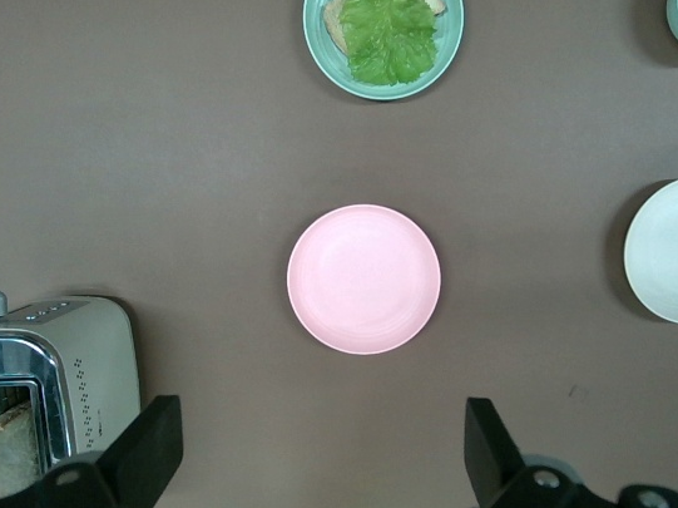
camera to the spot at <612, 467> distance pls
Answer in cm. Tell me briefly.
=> Roughly 69.9 cm.
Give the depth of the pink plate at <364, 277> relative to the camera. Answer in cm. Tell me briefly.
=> That's 66.1 cm.
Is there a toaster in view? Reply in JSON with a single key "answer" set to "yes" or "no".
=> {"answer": "yes"}
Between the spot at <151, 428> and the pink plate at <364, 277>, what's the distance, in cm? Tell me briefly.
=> Straight line: 53.5 cm.
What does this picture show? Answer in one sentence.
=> It shows a grey-brown tabletop seen from above, with a few plates, some lettuce on one of them, a toaster and dark gripper fingers at the bottom edge.
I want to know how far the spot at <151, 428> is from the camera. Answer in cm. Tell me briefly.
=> Estimated at 13.2 cm.
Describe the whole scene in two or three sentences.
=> A pink plate sits empty near the middle of a plain grey-brown surface, with a teal dish holding lettuce over what looks like bread above it and a white round dish partly visible on the right. A toaster with bread in it is at the lower left. Two dark gripper fingers reach in from the bottom of the view.
